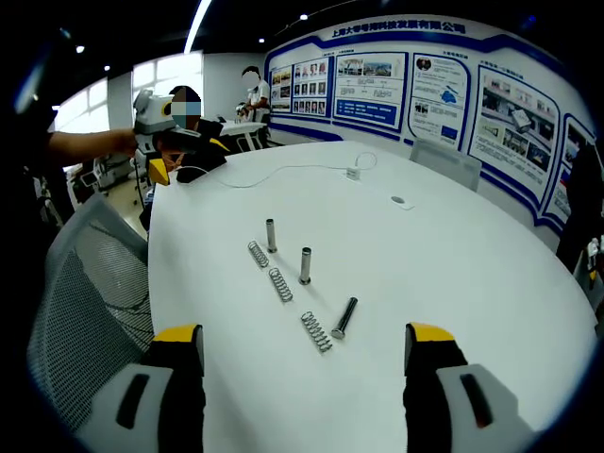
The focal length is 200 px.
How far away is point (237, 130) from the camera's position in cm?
195.5

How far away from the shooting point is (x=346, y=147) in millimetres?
1019

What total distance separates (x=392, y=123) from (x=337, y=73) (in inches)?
47.29

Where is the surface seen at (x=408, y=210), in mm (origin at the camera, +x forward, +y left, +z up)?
(459, -263, 58)

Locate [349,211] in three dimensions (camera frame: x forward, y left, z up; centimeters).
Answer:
(43.8, -9.9, 4.9)

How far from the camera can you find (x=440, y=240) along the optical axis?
365 mm

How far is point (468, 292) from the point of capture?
0.248 metres

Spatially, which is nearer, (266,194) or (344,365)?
(344,365)

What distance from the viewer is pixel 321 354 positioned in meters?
0.189

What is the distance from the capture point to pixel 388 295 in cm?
25.5

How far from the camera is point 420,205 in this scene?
495 mm

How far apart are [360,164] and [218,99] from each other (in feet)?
14.488

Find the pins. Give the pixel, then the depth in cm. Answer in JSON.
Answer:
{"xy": [306, 265], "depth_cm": 25.1}

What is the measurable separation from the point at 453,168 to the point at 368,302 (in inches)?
39.74

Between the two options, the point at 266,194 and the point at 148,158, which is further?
the point at 266,194

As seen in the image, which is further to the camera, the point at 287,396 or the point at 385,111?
the point at 385,111

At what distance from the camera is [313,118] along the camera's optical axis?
3.020 metres

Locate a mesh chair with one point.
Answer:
(80,293)

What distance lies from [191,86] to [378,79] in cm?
381.9
